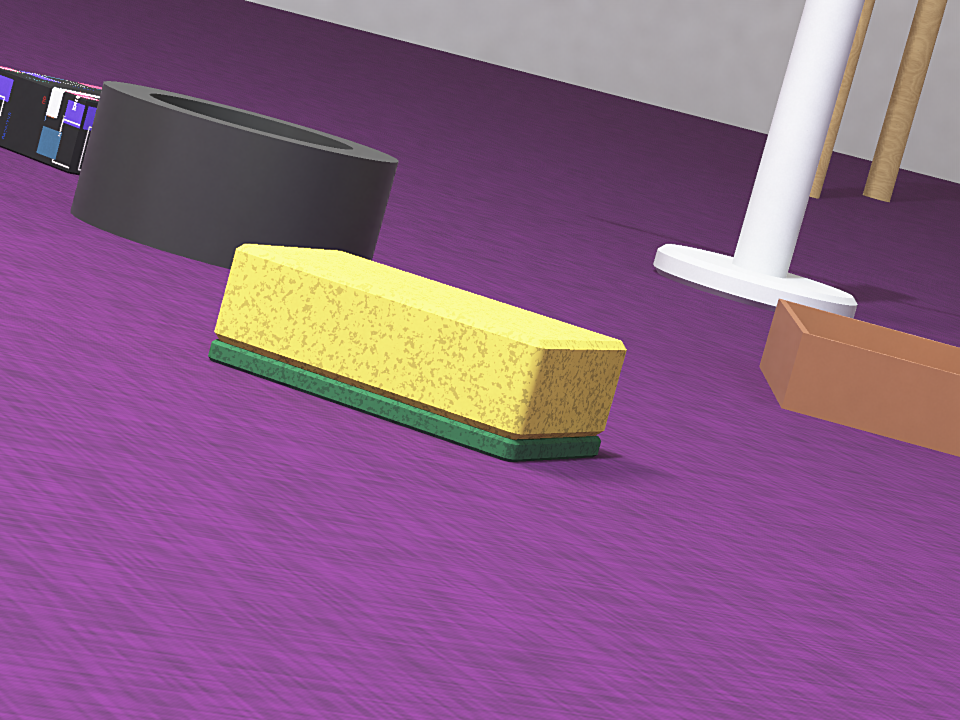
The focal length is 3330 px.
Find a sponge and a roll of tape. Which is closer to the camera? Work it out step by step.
Sponge: pixel (417, 353), depth ~ 89.2 cm
Roll of tape: pixel (225, 179), depth ~ 115.0 cm
Comparison: 89.2 < 115.0
Closer: sponge
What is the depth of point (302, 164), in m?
1.155
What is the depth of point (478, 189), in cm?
189.9
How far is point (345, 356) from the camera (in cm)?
90.1
